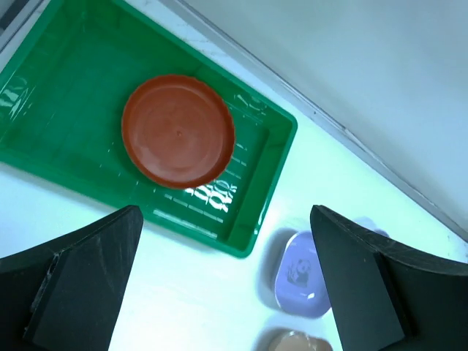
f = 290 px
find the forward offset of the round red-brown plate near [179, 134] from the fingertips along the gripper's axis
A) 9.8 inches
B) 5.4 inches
A
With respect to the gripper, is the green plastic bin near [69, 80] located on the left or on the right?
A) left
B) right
A
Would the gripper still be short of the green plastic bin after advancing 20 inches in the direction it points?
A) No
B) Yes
A
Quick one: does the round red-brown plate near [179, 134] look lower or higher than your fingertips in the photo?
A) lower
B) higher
B
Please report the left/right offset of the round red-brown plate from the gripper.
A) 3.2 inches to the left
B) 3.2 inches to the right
A
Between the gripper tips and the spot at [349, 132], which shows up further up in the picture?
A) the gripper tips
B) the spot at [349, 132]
B
